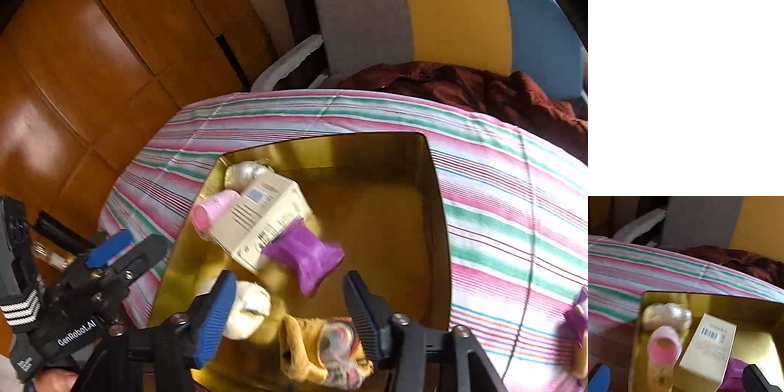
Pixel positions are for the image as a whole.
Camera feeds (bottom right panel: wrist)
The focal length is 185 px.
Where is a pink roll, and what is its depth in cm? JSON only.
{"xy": [662, 347], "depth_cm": 19.2}
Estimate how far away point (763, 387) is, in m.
0.082
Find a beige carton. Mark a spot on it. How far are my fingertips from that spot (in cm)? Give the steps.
Where the fingertips would meet: at (674, 361), depth ≈ 13.1 cm
Beige carton: at (707, 354), depth ≈ 20.4 cm
Forward = object depth − fingertip depth = 20.4 − 13.1 = 7.3 cm
Right of the fingertips ≈ 3.7 cm
Down from the fingertips ≈ 1.2 cm
Distance = √(forward² + right² + down²) = √(7.3² + 3.7² + 1.2²) = 8.3 cm
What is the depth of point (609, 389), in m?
0.208
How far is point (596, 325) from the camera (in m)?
0.277
